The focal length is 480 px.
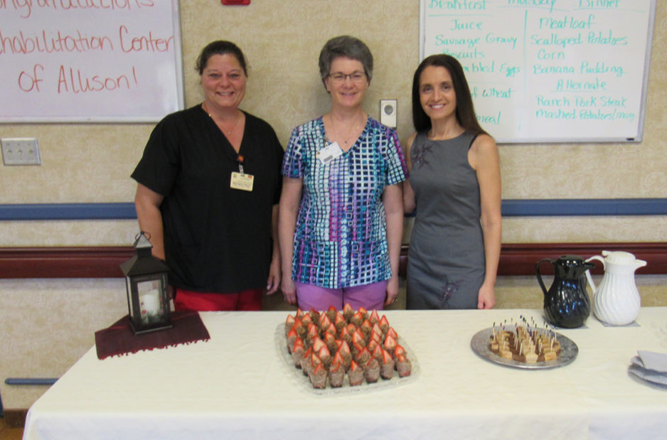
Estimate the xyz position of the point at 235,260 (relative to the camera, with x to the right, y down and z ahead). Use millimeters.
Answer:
(-375, 154, 1808)

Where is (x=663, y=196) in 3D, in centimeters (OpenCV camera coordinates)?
(146, -10, 212)

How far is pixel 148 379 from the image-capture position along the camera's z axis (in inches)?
46.9

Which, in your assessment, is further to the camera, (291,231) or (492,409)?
(291,231)

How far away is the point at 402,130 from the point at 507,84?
1.56 feet

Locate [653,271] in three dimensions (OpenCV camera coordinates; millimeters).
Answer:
(1433, 232, 2149)

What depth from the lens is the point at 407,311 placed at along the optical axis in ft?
5.20

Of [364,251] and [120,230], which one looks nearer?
[364,251]

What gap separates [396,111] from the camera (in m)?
2.03

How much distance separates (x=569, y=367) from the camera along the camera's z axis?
48.1 inches

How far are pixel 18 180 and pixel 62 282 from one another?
49cm

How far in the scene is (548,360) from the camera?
1.23 metres

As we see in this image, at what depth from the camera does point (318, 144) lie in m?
1.73

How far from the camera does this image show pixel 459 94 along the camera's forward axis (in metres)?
1.73

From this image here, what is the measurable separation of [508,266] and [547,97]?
2.44ft

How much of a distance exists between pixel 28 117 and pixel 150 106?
0.52m

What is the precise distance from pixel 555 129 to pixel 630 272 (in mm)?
822

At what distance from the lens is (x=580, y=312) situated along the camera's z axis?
4.65ft

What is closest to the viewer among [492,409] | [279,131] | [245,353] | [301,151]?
[492,409]

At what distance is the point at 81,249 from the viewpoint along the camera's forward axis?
2076mm

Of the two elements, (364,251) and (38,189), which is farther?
(38,189)

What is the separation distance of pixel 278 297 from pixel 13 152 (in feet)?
4.29

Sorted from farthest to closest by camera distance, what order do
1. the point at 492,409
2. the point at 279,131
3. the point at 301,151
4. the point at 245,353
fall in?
the point at 279,131 > the point at 301,151 > the point at 245,353 > the point at 492,409
